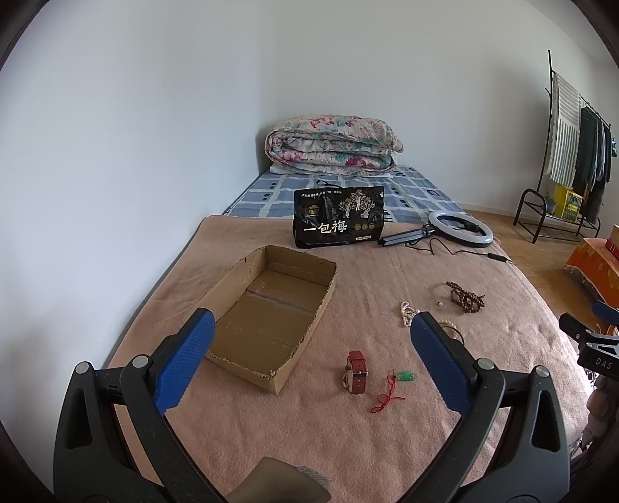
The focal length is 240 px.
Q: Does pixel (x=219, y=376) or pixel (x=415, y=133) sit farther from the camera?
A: pixel (x=415, y=133)
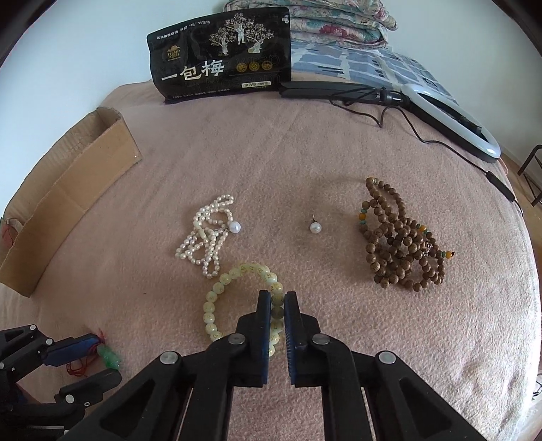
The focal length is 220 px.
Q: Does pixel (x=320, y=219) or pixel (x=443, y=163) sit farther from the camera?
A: pixel (x=443, y=163)
